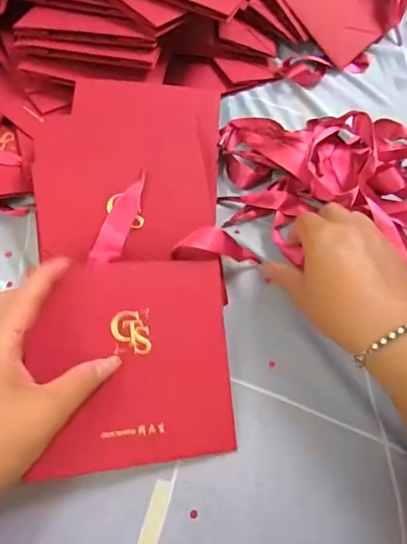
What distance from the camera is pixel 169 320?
313 mm

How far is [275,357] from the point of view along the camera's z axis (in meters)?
0.334

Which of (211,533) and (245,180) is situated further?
(245,180)

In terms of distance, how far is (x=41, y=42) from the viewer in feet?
1.367

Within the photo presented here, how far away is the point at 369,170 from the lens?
375 mm

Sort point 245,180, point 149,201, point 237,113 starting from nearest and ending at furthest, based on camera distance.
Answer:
1. point 149,201
2. point 245,180
3. point 237,113

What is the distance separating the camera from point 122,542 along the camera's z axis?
0.902 feet

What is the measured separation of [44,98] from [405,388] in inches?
16.56

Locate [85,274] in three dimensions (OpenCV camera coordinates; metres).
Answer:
(-0.084, 0.002, 0.303)

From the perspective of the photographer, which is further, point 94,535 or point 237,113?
point 237,113

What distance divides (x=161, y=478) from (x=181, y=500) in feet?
0.065

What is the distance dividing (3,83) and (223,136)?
0.781 feet

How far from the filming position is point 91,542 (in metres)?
0.274

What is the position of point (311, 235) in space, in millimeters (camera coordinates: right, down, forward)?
(78, -27, 310)

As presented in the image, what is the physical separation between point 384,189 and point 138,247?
0.221 metres

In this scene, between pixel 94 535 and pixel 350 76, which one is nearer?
pixel 94 535

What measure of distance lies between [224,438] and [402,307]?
0.492 feet

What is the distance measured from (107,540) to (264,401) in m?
0.137

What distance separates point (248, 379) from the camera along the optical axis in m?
0.326

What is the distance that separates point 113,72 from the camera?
17.05 inches

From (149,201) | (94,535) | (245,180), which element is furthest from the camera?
(245,180)

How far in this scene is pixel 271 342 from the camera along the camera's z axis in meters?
0.340

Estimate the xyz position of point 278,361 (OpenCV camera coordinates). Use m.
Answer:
(0.058, 0.070, 0.332)
